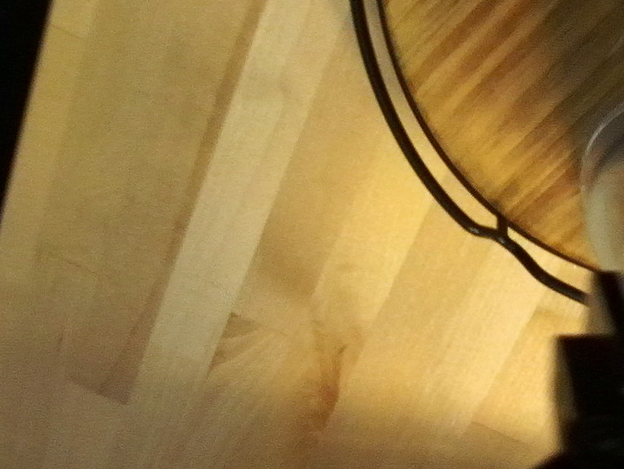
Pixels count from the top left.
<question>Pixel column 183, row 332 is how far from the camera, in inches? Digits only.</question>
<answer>14.4</answer>
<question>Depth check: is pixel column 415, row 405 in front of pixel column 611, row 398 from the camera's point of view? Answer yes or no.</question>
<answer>no</answer>
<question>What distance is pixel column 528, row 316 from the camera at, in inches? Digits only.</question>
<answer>12.7</answer>
